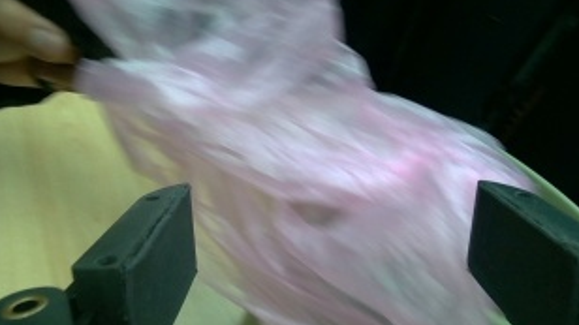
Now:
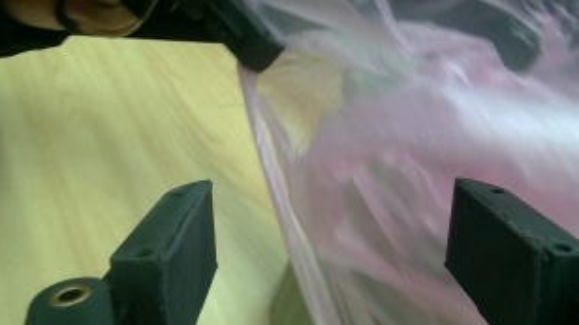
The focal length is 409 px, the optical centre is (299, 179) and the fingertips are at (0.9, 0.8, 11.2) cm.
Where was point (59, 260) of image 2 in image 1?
[35, 274]
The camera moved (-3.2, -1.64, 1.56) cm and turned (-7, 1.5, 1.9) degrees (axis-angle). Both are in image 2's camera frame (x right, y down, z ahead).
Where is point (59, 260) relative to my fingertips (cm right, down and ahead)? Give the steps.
In image 1: (35, 274)
Lens distortion: small
Without the rotation = (35, 274) rotated by (7, -1.5, -1.9) degrees = (28, 232)
Shift in x = 28 - 59 = -31 px
Pixels from centre = 28 - 299 = -271 px
Depth = (focal length × move right - pixels from centre × move ahead) / shift = (409 × (-3.2) - (-271) × 1.56) / (-31) = (-1308.8 - (-422.76)) / (-31) = -886.04 / (-31) = 28.6 cm
Right of the camera = (x - centre x) × depth / focal length = (59 - 299) × 28.6 / 409 = -16.8 cm
Down from the camera = (y - centre y) × depth / focal length = (260 - 179) × 28.6 / 409 = 5.7 cm
From the fingertips = (right, down, depth) - fingertips = (-16.8, 5.7, 28.6) - (0.9, 0.8, 11.2) = (-17.7, 4.9, 17.4) cm
Between the fingers? no
